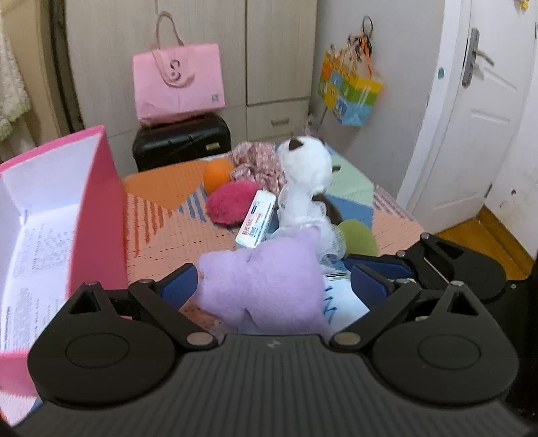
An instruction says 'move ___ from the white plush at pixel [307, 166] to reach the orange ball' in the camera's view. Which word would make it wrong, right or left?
right
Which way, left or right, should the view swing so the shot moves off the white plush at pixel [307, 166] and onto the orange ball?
left
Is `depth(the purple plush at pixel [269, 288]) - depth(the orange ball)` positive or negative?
negative
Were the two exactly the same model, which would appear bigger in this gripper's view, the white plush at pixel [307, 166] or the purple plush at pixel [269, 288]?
the purple plush
